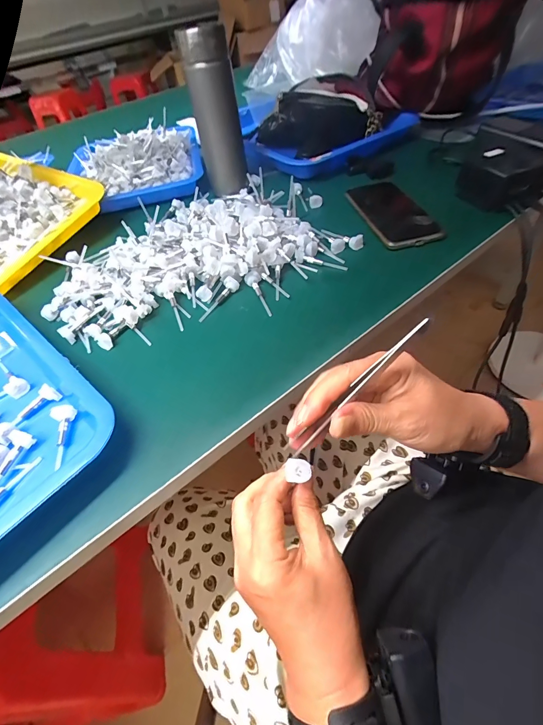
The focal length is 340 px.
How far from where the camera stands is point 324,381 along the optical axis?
0.22 metres

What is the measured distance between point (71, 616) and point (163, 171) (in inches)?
38.52

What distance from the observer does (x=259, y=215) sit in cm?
43.1

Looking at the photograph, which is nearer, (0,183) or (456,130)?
(0,183)

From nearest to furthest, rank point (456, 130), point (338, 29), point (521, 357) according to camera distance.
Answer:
point (456, 130), point (338, 29), point (521, 357)

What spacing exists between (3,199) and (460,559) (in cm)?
70.0

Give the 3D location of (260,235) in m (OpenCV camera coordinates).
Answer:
(-0.013, -0.155, 0.410)

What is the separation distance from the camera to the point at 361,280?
394 mm

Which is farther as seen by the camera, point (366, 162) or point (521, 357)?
point (521, 357)

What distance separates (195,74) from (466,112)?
46.5cm

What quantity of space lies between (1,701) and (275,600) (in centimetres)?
51.0

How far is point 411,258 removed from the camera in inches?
16.52

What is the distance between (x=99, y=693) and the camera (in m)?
0.58

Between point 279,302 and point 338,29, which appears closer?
point 279,302

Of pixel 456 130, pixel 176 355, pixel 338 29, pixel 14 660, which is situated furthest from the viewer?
pixel 338 29

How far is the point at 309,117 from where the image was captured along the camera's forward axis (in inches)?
22.06

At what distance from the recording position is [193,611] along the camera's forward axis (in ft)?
1.33

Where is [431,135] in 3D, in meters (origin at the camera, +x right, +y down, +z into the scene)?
(0.281, -0.398, 0.587)

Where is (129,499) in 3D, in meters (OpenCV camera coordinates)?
(-0.115, 0.110, 0.270)

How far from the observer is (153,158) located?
1.939ft

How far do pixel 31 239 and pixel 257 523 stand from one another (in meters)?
0.50

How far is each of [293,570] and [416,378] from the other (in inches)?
5.70

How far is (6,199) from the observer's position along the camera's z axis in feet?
1.59
